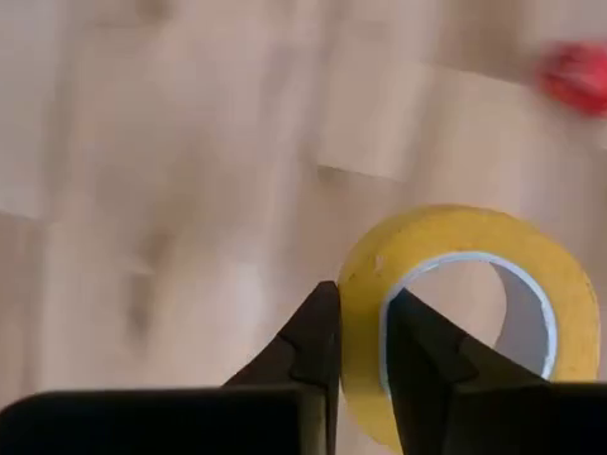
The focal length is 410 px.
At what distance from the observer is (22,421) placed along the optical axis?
0.121 ft

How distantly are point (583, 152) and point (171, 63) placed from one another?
0.603 ft

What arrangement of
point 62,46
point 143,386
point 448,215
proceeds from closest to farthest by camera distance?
point 448,215, point 62,46, point 143,386

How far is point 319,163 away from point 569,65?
113 millimetres

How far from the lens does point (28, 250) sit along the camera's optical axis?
0.575 ft

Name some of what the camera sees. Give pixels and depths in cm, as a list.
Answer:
- yellow tape roll [468,315]: 18.6 cm

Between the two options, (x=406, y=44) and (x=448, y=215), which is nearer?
(x=448, y=215)

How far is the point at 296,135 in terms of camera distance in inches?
6.80

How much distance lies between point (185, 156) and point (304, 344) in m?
0.123

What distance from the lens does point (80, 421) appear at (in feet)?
0.120

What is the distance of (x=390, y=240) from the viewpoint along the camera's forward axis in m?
0.096

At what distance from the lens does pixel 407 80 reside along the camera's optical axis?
17.1 cm

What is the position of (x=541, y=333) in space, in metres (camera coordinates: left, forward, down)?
(-0.058, 0.096, 0.026)

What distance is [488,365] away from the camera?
0.203ft

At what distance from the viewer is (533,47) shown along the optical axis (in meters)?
0.171

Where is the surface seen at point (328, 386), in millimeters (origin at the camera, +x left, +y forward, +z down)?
(-4, 64, 25)

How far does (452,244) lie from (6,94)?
0.178 metres
